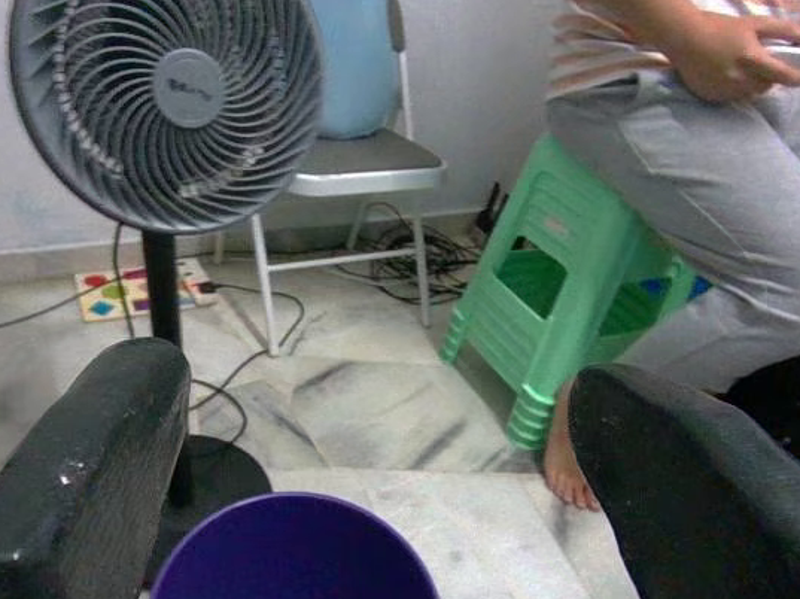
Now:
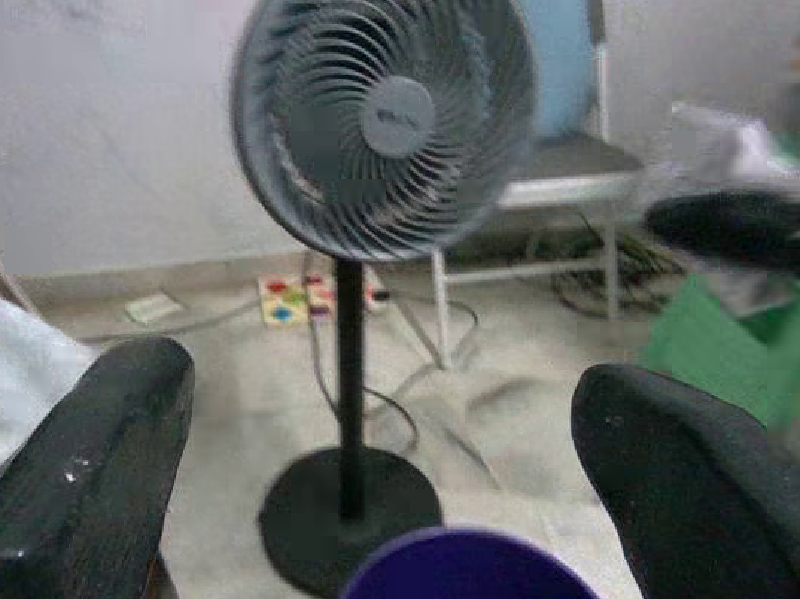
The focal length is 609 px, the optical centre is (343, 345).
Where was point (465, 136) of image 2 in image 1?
[259, 112]
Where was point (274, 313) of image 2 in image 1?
[94, 308]
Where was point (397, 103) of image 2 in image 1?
[187, 73]
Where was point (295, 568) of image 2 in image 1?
hidden
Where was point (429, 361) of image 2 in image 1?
[258, 349]
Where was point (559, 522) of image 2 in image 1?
[381, 488]
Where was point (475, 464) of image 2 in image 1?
[304, 443]
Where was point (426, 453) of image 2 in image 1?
[256, 437]
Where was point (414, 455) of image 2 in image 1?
[244, 440]
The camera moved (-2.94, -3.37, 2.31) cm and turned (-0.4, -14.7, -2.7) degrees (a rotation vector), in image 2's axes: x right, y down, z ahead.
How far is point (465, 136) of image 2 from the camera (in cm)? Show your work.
Same point in image 1: (259, 112)
Lens distortion: small
Corrected for the turn = (259, 112) rotated by (0.4, 14.7, 2.7) degrees = (427, 107)
Disparity in x = 427 − 465 = -38 px
Pixels from centre = 427 − 343 = 84 px
Depth = (focal length × move right − pixels from centre × move ahead) ÷ disparity = (609 × (-2.94) − 84 × 2.31) ÷ (-38) = (-1790.46 − 194.04) ÷ (-38) = -1984.5 ÷ (-38) = 52.2 cm
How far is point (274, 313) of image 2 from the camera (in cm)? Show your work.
Same point in image 1: (94, 308)
Lens distortion: small
Corrected for the turn = (94, 308) rotated by (0.4, 14.7, 2.7) degrees = (264, 299)
Disparity in y = 299 − 313 = -14 px
Pixels from centre = 299 − 345 = -46 px
Depth = (focal length × move down − pixels from centre × move ahead) ÷ disparity = (609 × (-3.37) − (-46) × 2.31) ÷ (-14) = (-2052.33 − (-106.26)) ÷ (-14) = -1946.07 ÷ (-14) = 139.0 cm
